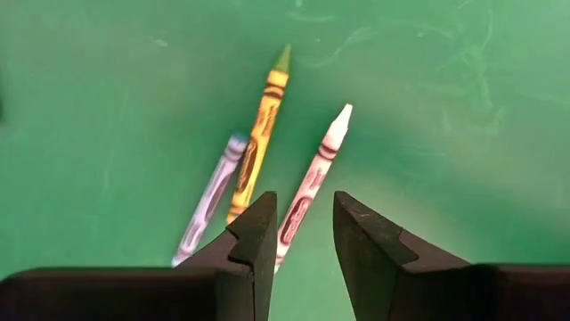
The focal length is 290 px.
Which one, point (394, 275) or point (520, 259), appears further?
point (520, 259)

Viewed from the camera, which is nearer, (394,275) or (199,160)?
(394,275)

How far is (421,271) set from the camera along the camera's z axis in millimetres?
55

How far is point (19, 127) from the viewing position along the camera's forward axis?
144mm

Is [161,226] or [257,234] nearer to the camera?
[257,234]

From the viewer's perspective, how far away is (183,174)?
14.7 cm

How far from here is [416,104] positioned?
0.446 feet

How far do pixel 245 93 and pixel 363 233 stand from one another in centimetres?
8.9

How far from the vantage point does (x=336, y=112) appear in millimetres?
138

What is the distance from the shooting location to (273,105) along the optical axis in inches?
5.17

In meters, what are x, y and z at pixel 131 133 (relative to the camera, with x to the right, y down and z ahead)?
(-0.076, -0.012, 0.143)

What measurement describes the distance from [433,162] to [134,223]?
158 millimetres

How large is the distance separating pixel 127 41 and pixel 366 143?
0.400 ft

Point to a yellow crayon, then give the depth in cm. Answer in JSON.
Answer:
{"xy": [260, 134], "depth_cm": 13.4}

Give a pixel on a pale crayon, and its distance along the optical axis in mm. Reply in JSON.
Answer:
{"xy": [313, 191], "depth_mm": 142}

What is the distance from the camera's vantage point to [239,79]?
0.446 feet

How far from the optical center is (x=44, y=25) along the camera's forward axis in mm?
133

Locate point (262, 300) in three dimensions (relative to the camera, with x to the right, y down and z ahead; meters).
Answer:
(-0.005, 0.036, 0.072)

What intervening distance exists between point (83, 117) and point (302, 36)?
114 mm
